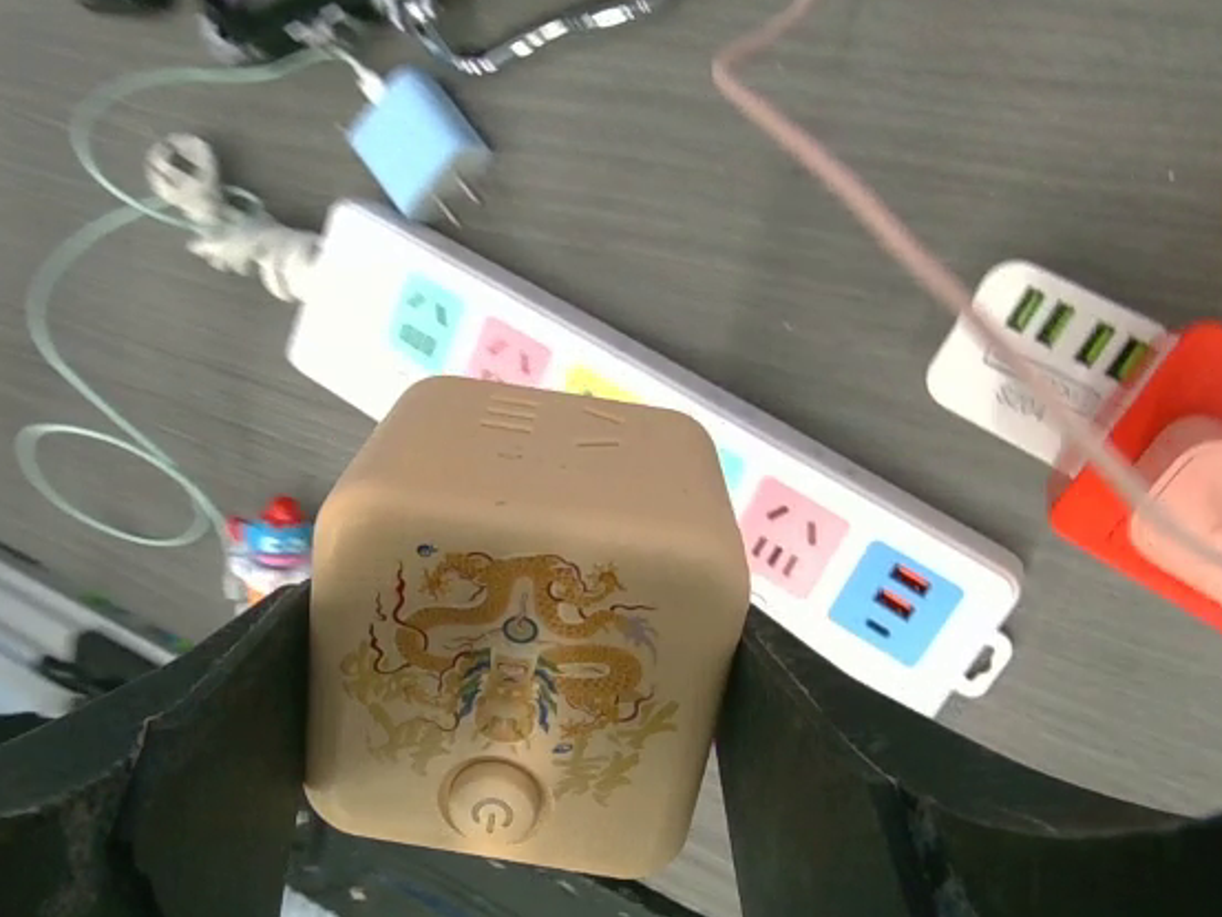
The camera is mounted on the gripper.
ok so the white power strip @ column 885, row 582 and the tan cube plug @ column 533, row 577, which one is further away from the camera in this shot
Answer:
white power strip
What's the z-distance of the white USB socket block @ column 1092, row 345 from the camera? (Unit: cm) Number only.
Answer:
28.0
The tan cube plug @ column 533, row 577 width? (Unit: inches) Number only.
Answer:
2.1
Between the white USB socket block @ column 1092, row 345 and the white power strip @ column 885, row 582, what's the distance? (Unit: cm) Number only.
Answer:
9.6
